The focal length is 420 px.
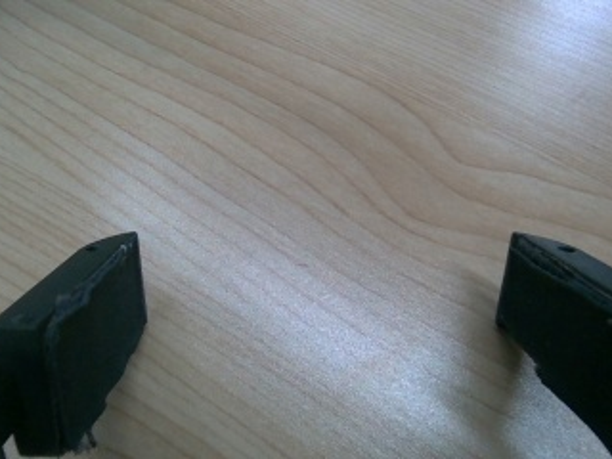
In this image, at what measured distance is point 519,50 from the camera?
0.149m

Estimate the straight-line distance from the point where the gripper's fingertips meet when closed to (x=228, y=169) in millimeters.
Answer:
36

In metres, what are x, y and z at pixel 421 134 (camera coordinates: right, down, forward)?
(0.035, -0.029, 0.129)

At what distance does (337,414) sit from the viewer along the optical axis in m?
0.092

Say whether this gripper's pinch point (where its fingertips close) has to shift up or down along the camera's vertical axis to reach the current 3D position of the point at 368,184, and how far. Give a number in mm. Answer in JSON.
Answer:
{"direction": "up", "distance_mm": 19}

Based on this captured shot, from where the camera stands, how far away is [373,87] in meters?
0.138

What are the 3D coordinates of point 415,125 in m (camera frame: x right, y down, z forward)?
(0.034, -0.032, 0.131)

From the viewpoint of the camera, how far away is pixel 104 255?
7.2 cm

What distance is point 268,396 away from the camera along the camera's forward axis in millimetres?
93

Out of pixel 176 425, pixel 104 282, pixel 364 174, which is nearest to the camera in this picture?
pixel 104 282

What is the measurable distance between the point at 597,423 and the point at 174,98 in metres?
0.132

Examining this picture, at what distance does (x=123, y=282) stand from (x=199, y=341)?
30mm

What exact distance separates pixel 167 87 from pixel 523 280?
0.118 m

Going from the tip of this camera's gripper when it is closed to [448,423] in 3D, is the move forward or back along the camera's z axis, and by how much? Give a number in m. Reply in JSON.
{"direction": "back", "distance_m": 0.021}

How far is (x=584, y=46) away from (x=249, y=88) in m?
0.119

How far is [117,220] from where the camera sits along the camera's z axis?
11.2 cm

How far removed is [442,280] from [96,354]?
0.081m

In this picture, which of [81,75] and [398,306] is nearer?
[398,306]

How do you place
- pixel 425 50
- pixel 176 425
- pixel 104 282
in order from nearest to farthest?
pixel 104 282 → pixel 176 425 → pixel 425 50

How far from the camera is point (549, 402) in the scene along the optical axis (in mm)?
95

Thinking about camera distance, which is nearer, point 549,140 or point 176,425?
point 176,425

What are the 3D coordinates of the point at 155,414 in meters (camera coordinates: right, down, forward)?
(-0.033, 0.041, 0.090)

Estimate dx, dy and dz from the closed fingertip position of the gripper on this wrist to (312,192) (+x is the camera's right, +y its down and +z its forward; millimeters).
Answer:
(-1, -17, 6)

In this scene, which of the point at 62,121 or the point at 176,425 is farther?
the point at 62,121

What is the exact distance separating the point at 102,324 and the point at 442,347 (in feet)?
0.244

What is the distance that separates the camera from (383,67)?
0.143 m

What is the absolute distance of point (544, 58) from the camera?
14.8 cm
